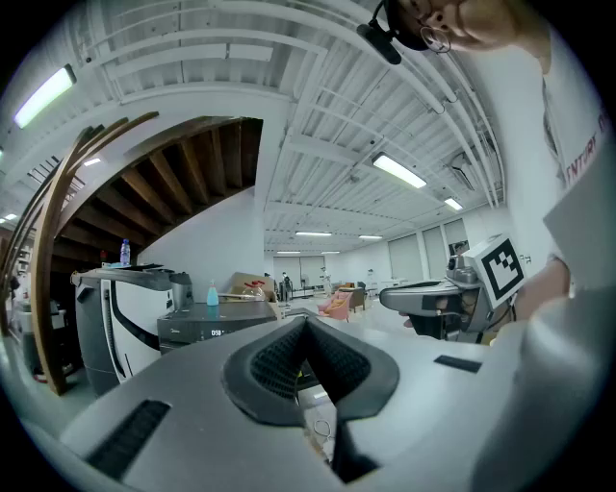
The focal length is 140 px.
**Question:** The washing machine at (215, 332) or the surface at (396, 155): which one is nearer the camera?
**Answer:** The washing machine at (215, 332).

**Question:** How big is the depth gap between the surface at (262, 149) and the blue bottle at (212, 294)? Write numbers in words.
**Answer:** Forty-nine centimetres.

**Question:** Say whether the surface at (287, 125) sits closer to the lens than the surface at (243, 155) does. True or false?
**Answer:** True.

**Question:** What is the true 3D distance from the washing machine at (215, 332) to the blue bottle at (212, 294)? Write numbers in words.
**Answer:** Forty-six centimetres.

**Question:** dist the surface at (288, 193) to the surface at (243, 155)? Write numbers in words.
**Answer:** One hundred twenty-six centimetres.

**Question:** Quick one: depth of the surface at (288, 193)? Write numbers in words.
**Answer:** Two hundred eighty centimetres.

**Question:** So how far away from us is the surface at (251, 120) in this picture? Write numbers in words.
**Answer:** One hundred seventeen centimetres.

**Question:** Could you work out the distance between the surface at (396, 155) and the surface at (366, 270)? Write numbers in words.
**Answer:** Four hundred fifty-eight centimetres.

